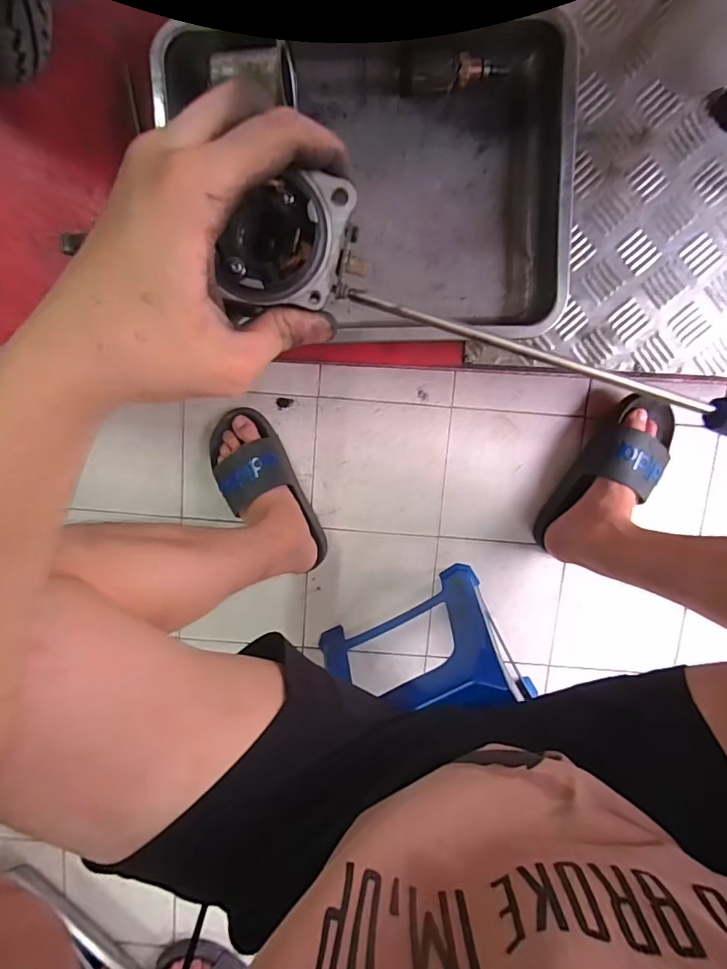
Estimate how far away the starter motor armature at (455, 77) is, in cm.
45.7
